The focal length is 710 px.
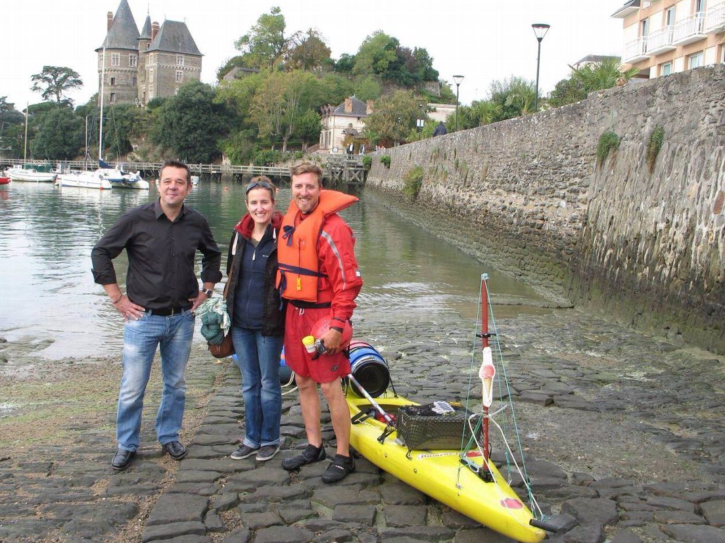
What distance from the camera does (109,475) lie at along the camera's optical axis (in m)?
4.30

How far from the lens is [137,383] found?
4.43 metres

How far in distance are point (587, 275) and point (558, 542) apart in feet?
27.4

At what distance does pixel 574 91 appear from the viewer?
55.0 feet

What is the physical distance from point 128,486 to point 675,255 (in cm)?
686

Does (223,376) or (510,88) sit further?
(510,88)

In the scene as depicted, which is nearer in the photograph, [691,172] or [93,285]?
[691,172]

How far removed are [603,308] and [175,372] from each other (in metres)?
7.48

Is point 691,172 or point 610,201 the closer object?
point 691,172

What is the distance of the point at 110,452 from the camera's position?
4.71m

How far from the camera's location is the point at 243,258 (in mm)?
4466

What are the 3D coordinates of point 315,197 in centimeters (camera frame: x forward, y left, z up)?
(420, 28, 43)

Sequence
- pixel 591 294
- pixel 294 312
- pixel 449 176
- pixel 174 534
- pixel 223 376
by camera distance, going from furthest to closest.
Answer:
1. pixel 449 176
2. pixel 591 294
3. pixel 223 376
4. pixel 294 312
5. pixel 174 534

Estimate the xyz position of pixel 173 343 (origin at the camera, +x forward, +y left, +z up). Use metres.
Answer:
(4.53, 1.20, -0.46)

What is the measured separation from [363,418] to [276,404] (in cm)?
60

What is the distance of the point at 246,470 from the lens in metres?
4.42

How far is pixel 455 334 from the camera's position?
29.9ft

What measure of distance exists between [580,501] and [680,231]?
5.50 metres

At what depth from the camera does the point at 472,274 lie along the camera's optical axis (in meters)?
16.0

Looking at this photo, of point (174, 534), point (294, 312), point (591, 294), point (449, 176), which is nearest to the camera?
point (174, 534)

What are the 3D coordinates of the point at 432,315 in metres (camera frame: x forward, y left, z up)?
(10.97, -1.07, -0.68)

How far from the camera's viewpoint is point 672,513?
3.85m

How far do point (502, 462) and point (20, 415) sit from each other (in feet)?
12.4
